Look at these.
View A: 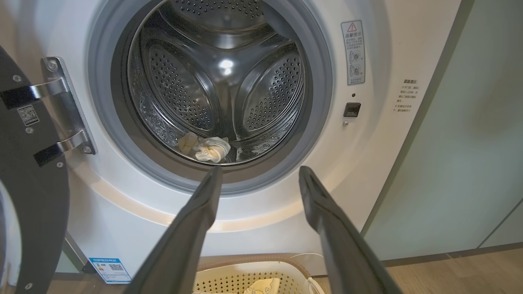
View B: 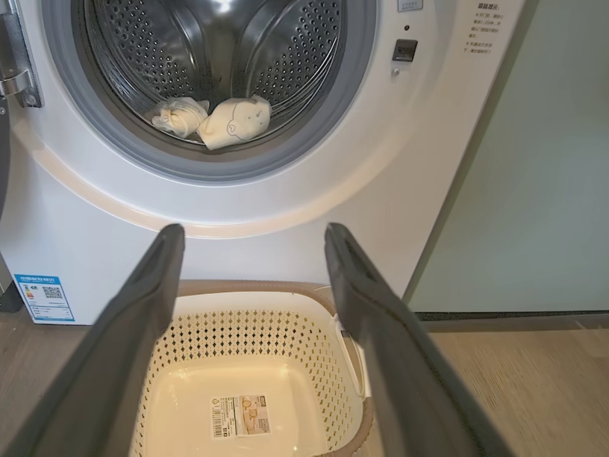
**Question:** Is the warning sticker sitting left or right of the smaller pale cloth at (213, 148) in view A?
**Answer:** right

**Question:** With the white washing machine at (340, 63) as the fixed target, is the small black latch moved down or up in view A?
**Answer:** up

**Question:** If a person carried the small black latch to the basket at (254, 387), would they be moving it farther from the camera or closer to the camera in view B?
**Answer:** farther

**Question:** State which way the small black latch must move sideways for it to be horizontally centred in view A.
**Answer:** left

